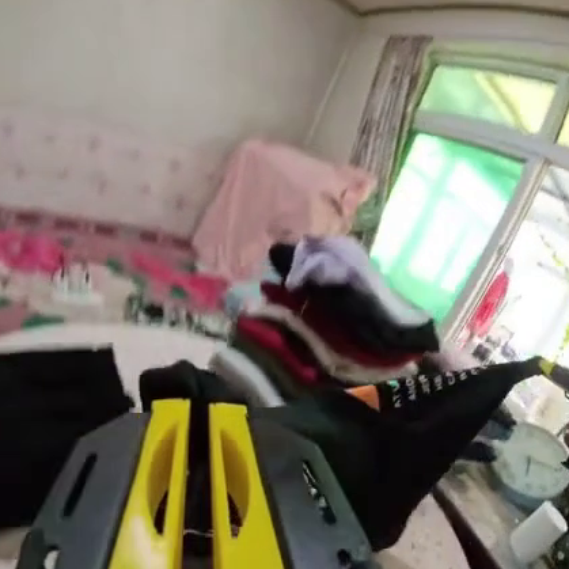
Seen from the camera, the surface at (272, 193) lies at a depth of 2.298 meters.
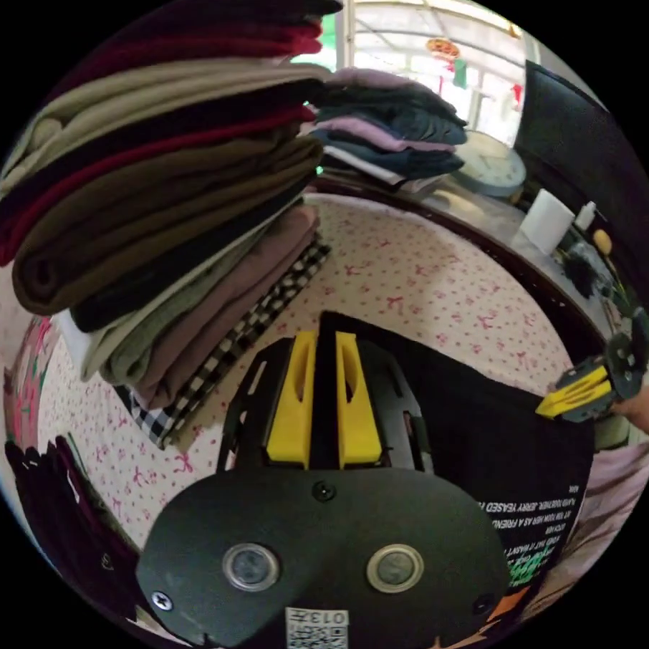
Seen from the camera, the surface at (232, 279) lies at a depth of 0.170 meters.
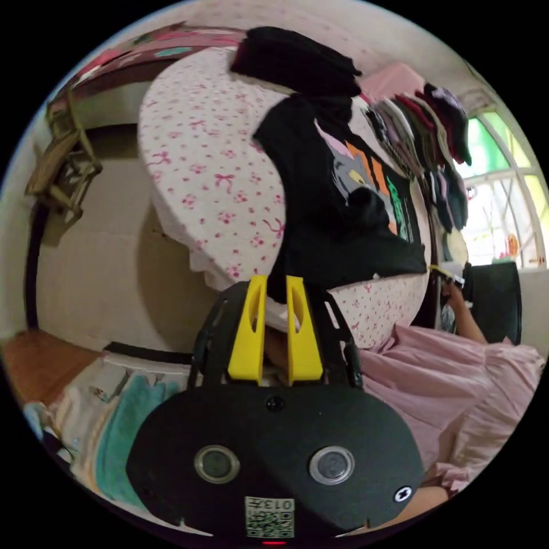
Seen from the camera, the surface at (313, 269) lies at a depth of 0.223 meters.
